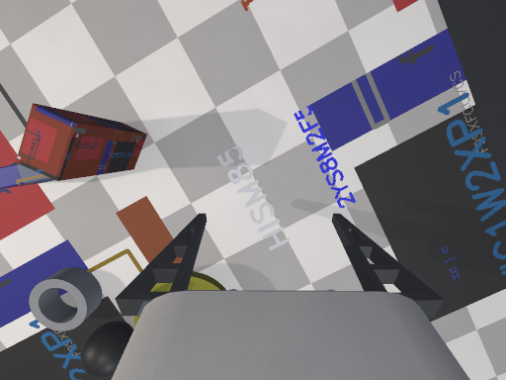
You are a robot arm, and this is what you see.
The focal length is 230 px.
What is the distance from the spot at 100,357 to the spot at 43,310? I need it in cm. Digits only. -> 6.6
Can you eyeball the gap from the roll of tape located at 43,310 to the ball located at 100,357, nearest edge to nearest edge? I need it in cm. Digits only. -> 1.2
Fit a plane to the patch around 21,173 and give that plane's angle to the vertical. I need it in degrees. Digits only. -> 90
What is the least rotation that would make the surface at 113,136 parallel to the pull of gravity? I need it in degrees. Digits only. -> 0
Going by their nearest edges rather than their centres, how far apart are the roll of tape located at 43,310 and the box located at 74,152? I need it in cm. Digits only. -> 10.2
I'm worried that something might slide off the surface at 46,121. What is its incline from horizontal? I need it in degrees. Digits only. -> 0
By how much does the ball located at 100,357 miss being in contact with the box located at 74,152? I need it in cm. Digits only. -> 13.0
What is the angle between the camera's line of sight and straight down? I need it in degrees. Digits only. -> 10
